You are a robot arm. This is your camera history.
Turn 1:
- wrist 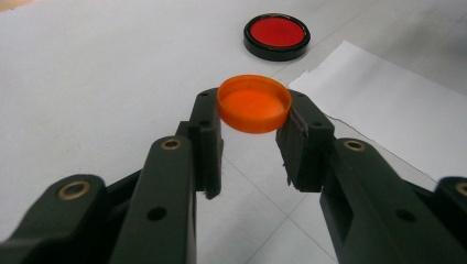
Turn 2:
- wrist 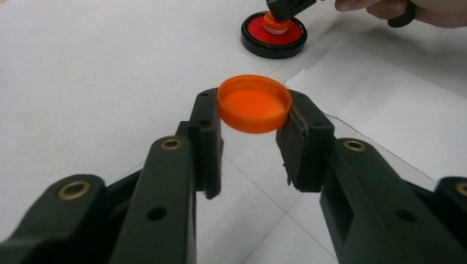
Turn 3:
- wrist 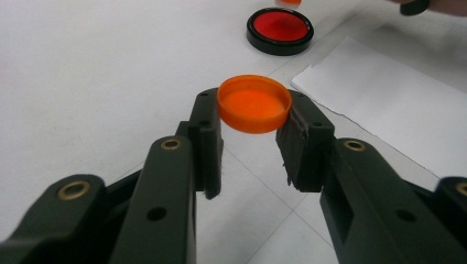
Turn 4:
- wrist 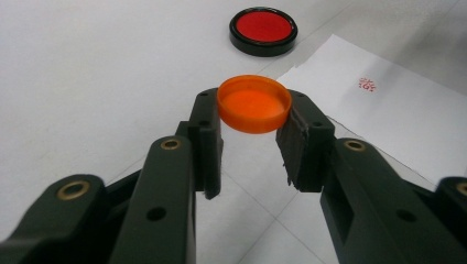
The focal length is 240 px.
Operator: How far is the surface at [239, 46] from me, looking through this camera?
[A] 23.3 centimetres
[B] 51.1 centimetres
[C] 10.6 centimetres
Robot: [A] 23.3 centimetres
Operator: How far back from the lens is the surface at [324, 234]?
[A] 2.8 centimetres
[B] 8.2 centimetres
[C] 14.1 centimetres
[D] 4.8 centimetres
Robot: [C] 14.1 centimetres
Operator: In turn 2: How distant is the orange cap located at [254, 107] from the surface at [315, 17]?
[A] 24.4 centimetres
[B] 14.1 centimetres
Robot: [A] 24.4 centimetres
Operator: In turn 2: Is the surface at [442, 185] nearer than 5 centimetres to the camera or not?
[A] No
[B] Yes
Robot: [A] No
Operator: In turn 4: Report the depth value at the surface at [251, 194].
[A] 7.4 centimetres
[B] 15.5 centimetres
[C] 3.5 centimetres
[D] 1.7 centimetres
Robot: [B] 15.5 centimetres
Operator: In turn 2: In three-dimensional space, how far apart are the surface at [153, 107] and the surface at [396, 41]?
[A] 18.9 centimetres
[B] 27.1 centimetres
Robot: [B] 27.1 centimetres
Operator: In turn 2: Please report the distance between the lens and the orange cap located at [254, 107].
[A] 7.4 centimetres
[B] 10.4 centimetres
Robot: [B] 10.4 centimetres
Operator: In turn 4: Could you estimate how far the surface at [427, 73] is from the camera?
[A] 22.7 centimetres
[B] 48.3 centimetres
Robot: [A] 22.7 centimetres
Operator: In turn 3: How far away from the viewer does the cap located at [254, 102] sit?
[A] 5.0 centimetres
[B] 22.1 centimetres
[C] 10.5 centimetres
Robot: [C] 10.5 centimetres
